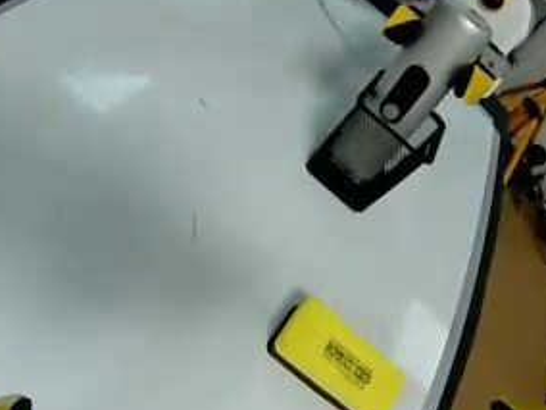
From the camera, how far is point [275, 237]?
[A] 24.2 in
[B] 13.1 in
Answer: B
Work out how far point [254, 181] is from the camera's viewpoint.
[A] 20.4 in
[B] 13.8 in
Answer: B
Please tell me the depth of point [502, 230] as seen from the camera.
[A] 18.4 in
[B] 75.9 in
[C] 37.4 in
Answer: B
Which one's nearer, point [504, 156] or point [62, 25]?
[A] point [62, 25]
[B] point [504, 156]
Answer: A
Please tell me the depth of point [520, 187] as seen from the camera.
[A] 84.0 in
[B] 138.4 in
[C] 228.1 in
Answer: A
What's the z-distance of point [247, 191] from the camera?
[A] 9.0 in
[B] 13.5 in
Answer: B
